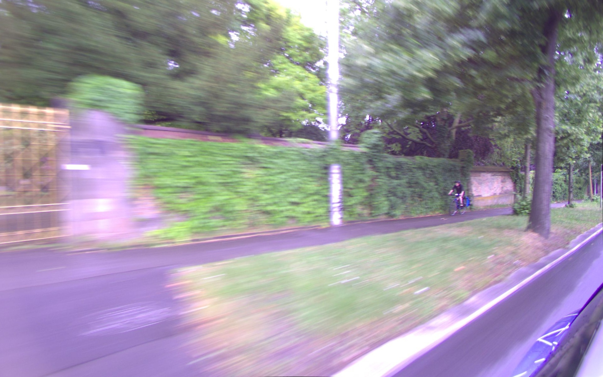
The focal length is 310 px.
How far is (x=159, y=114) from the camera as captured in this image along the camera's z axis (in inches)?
333

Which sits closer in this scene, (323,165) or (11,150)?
(11,150)

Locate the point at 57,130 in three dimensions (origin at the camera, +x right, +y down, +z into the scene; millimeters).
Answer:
(-4507, -985, 5860)

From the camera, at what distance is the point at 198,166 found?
7291 millimetres

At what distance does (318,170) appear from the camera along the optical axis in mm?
9862

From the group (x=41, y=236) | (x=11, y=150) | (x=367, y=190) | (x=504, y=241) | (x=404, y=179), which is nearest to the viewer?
(x=11, y=150)

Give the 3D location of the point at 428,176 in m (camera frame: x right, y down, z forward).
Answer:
(6.03, -0.38, 14.36)

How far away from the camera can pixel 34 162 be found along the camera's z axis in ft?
18.6

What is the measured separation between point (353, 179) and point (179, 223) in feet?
20.1

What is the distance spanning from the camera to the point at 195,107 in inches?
271

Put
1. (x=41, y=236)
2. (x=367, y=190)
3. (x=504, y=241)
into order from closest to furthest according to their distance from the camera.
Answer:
(x=41, y=236)
(x=504, y=241)
(x=367, y=190)

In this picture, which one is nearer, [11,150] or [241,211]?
[11,150]

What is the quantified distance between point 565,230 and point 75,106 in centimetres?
1255

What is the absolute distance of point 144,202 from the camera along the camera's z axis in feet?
22.1

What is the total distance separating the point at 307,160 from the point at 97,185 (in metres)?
5.52

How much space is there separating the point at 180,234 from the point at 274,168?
3.04 metres

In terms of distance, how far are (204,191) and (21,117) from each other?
354 centimetres

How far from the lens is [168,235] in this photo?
674 cm

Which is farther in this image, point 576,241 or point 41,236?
point 576,241

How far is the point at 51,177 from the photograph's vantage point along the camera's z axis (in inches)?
227

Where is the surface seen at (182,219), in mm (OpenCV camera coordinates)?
(-2655, 768, 7217)

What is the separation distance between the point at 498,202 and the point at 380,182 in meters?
13.8

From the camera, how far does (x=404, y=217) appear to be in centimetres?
1238
